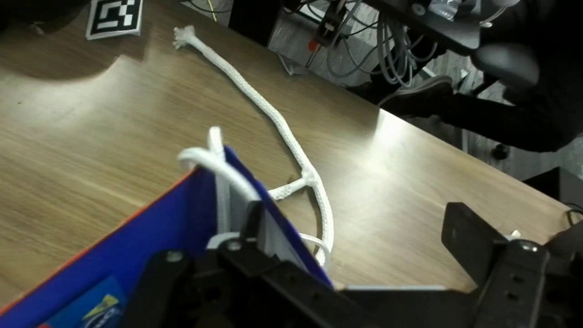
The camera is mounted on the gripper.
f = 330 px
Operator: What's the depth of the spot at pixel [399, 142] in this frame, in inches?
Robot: 20.4 inches
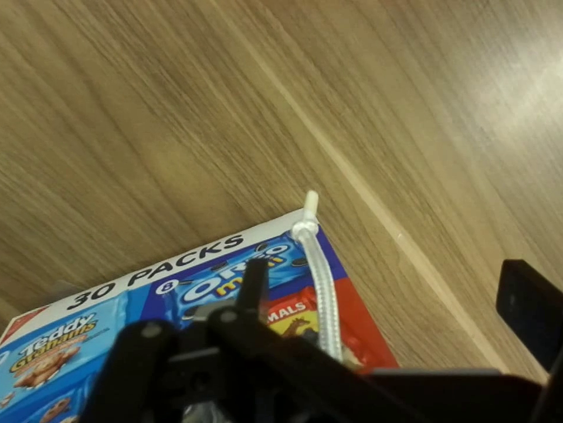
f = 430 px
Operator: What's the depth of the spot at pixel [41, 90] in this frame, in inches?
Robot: 11.3 inches
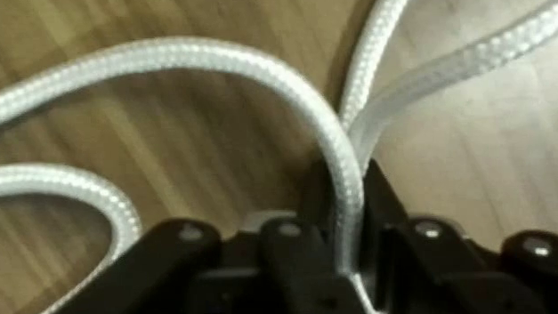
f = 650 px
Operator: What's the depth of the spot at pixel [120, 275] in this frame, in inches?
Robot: 4.4 inches
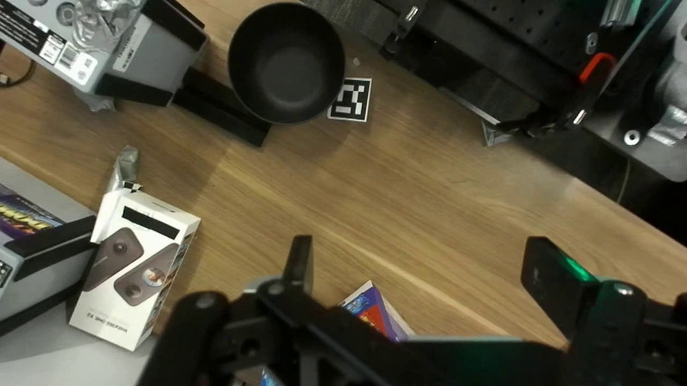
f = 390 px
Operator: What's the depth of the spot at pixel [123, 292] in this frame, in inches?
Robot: 24.9 inches
